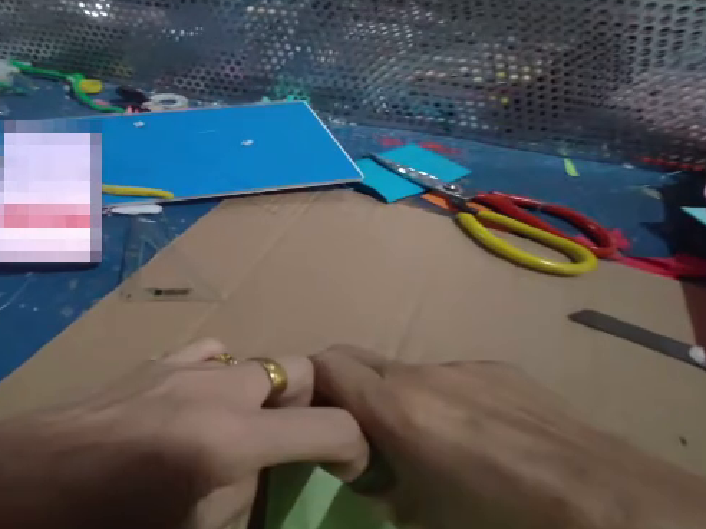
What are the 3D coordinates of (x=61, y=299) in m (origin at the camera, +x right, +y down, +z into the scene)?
(-0.173, 0.030, 0.237)

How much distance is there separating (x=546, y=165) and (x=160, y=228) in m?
0.387

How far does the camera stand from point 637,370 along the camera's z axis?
1.017 ft

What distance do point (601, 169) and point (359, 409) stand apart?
0.460m

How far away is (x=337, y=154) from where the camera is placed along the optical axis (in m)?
0.393

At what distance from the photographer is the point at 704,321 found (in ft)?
1.189

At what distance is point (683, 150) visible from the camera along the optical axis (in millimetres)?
530

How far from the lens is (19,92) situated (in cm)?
40.8

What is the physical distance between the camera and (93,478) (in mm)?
118

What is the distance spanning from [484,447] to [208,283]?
175mm

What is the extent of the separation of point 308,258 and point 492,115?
12.67 inches

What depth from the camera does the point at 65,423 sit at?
0.130m

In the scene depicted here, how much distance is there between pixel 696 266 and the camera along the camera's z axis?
0.417m

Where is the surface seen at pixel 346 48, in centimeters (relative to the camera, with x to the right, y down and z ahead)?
(-0.6, -31.1, 48.1)

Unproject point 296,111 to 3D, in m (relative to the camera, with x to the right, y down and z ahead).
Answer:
(-0.053, -0.197, 0.425)

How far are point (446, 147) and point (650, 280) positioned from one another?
0.753ft

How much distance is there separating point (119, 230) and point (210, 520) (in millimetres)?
231

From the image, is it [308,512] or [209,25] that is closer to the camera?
[308,512]

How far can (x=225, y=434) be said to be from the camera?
0.135 m
